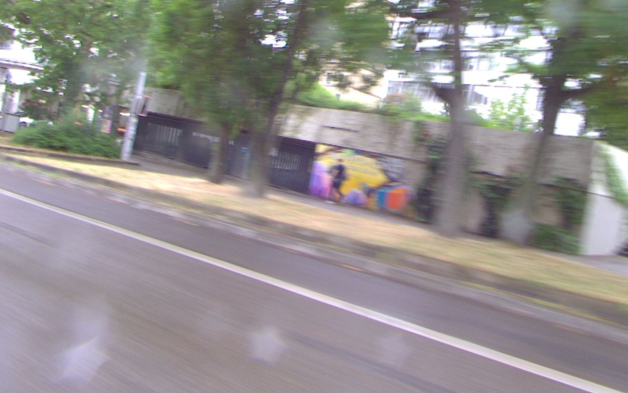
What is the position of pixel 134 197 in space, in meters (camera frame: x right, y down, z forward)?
(-3.92, 0.01, 12.02)

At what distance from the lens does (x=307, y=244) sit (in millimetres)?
8813

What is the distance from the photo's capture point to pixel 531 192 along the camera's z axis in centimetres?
966

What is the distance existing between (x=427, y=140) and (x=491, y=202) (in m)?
3.61

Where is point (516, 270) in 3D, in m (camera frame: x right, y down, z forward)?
(3.10, 1.10, 7.68)

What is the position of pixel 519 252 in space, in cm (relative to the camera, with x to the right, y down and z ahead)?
(373, 99, 906)

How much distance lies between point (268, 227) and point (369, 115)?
12.3 m

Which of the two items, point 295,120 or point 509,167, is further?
point 295,120

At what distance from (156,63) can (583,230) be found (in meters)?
13.3

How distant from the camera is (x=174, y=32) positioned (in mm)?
13521

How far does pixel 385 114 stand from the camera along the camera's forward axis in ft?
68.7

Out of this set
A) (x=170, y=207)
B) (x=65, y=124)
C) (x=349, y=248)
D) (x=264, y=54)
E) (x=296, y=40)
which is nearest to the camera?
(x=349, y=248)

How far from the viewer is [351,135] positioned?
21756mm

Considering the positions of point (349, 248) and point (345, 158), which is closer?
point (349, 248)

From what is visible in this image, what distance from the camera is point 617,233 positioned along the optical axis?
15.8m

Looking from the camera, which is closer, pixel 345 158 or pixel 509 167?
pixel 509 167

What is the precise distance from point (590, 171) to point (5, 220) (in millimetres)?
14366

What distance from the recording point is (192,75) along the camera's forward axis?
14.3 m

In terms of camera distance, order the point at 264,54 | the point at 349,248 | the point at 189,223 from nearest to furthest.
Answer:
the point at 349,248 < the point at 189,223 < the point at 264,54

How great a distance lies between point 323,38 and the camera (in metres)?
8.67

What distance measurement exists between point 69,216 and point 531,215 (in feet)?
27.4

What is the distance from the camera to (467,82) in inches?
365

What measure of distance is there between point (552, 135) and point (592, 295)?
156 inches
